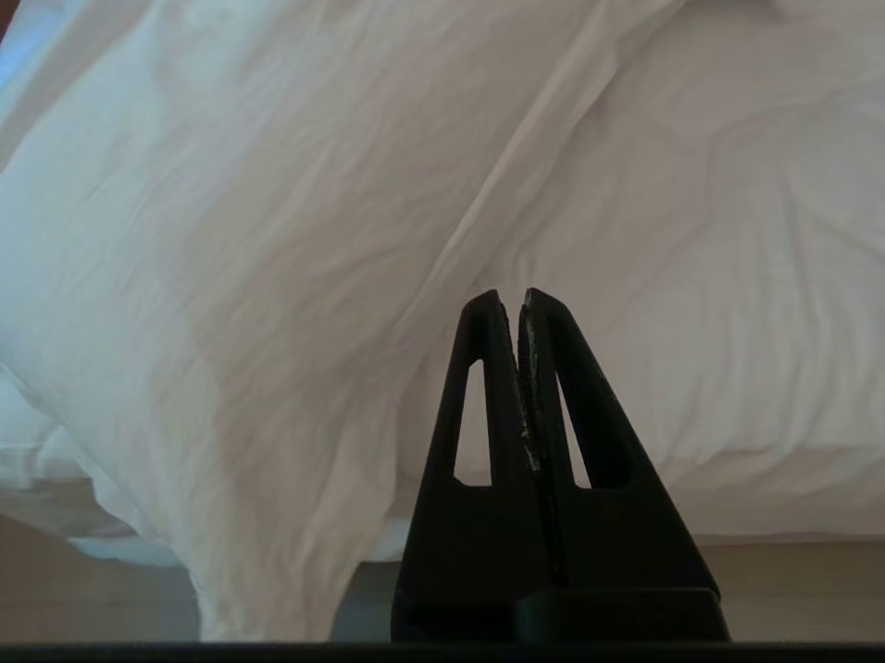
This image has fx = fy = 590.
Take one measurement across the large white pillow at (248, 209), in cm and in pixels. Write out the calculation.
Actual size ≈ 32.2 cm
Edge pixels: (15, 80), (446, 319)
Size in pixels = √((446 − 15)² + (319 − 80)²) = 493 px
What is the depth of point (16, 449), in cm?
52.8
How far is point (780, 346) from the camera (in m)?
0.432
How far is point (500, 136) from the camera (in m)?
0.391
